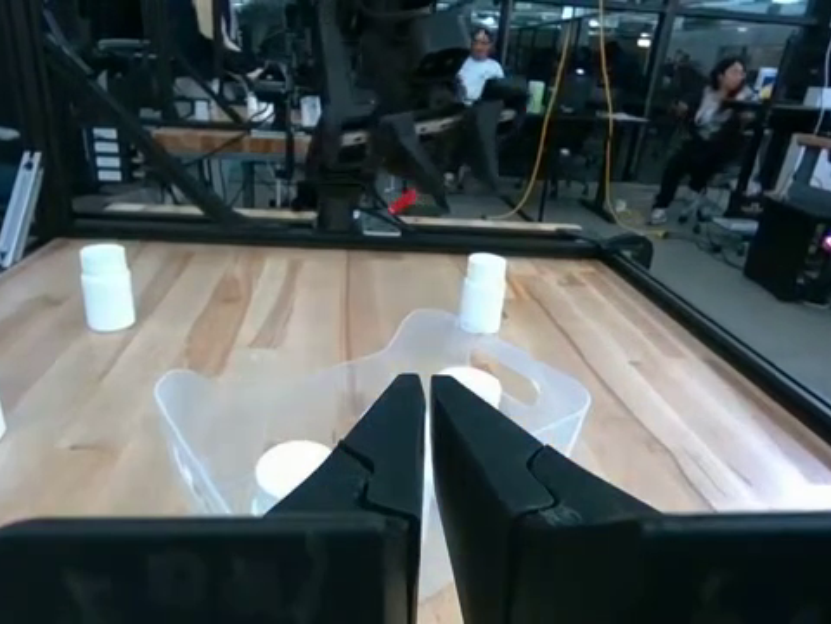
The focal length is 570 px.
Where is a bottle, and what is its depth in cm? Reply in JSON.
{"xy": [104, 274], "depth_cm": 48.4}
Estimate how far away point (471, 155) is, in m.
0.499
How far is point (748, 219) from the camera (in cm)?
395.1
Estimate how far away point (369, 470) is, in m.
0.068
